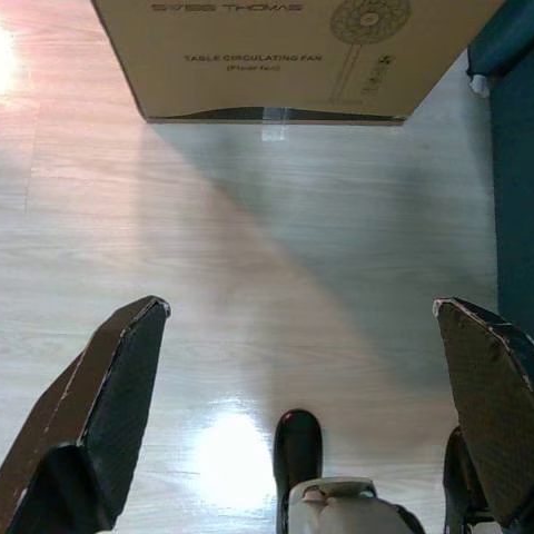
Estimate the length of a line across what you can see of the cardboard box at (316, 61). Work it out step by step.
Actual size ≈ 39.7 cm
Edge pixels: (118, 61), (454, 61)
Size in pixels = 454 − 118 = 336 px
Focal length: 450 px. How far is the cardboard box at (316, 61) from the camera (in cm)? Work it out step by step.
Distance from the camera = focal length × actual size / size in pixels = 450 × 39.7 / 336 = 53.2 cm
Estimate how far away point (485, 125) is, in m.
0.767
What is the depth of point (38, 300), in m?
0.648
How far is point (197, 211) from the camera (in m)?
0.693
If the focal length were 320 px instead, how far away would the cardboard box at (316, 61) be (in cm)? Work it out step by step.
Distance from the camera = focal length × actual size / size in pixels = 320 × 39.7 / 336 = 37.8 cm
